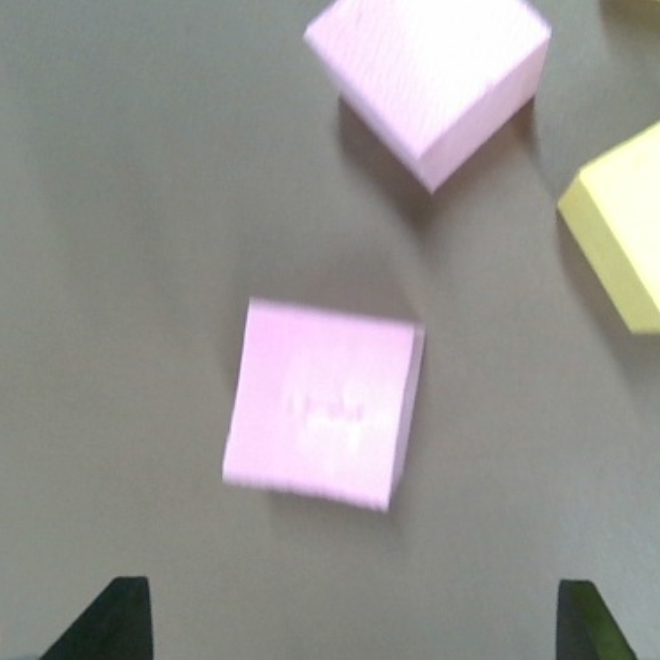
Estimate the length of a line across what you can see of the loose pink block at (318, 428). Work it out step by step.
Physical size ≈ 6.4 cm
Endpoints: (308, 495), (337, 314)
Size in pixels = √((337 - 308)² + (495 - 314)²) = 183 px
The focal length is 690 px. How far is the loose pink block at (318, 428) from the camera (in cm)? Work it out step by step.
Distance from the camera = focal length × physical size / size in pixels = 690 × 6.4 / 183 = 24.1 cm
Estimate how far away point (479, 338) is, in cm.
29.4
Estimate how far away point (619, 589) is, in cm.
29.1
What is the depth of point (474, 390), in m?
0.294
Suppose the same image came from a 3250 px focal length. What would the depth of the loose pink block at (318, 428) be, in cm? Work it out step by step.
Distance from the camera = focal length × physical size / size in pixels = 3250 × 6.4 / 183 = 113.7 cm
